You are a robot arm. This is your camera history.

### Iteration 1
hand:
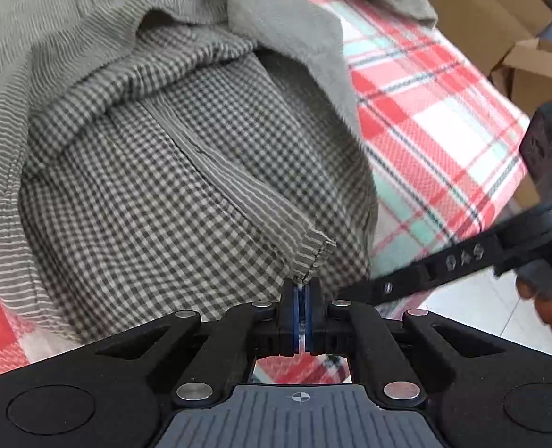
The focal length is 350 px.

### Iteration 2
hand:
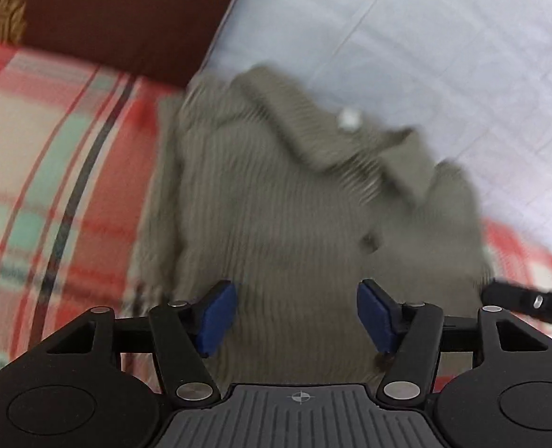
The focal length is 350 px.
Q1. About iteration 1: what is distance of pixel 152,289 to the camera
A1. The distance from the camera to pixel 152,289 is 19.3 centimeters.

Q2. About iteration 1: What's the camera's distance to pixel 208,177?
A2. The z-distance from the camera to pixel 208,177 is 22.1 centimeters.

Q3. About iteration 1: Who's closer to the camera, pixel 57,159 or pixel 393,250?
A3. Comparing pixel 57,159 and pixel 393,250, the smaller distance from the camera belongs to pixel 57,159.

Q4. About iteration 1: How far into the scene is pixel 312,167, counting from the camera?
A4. Seen from the camera, pixel 312,167 lies at a depth of 24.5 centimeters.

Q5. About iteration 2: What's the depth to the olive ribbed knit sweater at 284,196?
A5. The distance from the camera to the olive ribbed knit sweater at 284,196 is 19.3 centimeters.

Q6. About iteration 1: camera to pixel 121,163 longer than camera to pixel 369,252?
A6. No.

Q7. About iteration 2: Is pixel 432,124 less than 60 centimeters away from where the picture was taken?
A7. Yes.

